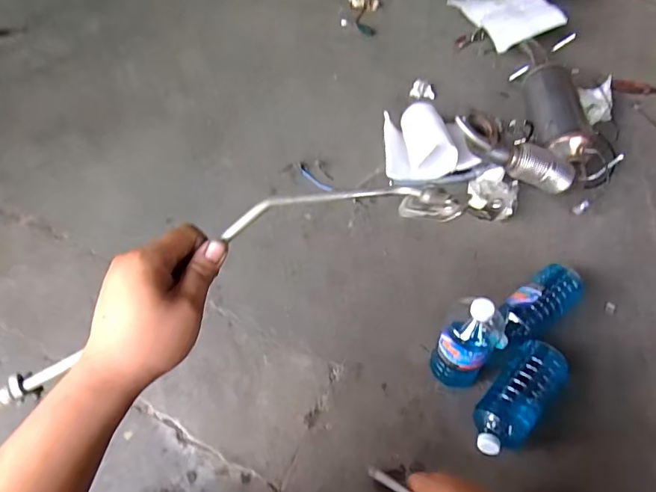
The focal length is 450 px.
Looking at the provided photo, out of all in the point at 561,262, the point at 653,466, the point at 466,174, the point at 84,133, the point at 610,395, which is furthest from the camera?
the point at 84,133

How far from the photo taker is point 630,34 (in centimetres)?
188.7

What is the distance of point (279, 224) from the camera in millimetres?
1162

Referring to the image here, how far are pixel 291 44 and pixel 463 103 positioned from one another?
73.9cm

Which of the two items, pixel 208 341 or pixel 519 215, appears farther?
pixel 519 215

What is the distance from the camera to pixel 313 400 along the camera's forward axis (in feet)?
2.956

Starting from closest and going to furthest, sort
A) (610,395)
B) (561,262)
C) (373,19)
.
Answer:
(610,395)
(561,262)
(373,19)

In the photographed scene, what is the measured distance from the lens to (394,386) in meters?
0.912

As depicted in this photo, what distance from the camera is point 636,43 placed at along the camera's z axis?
1865 millimetres

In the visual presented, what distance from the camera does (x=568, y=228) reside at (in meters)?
1.158

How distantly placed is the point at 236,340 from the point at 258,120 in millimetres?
807

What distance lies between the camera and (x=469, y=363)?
810 millimetres

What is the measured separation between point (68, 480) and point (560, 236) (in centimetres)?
115.3

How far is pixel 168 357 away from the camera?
328mm

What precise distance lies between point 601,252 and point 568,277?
7.62 inches

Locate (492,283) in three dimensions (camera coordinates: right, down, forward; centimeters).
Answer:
(42.3, 9.5, 116.0)

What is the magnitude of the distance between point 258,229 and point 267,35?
43.16 inches

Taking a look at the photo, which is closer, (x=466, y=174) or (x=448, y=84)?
(x=466, y=174)

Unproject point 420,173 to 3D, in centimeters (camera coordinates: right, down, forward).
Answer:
(26.0, -20.5, 127.4)

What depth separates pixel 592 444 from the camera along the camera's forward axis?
86.8 centimetres

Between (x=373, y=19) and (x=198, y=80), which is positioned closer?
(x=198, y=80)

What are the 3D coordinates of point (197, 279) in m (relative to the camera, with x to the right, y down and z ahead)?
(-0.104, 0.026, 0.359)

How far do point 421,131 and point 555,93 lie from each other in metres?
0.409
